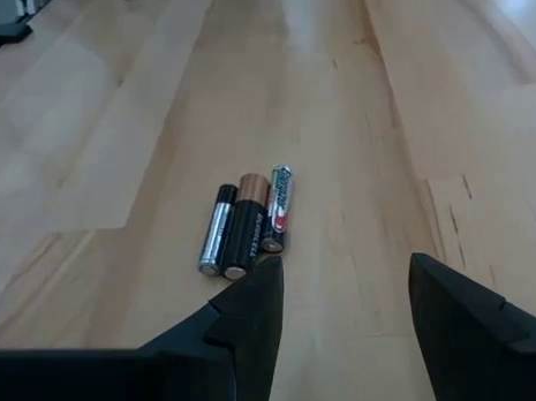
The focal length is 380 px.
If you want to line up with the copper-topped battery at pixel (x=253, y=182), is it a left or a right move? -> My answer: left.
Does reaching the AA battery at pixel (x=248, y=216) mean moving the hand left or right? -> Left, that's it.
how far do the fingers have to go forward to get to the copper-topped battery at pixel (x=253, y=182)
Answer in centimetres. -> Something like 6.5 centimetres.
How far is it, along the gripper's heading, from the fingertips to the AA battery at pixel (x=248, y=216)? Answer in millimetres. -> About 49 millimetres.
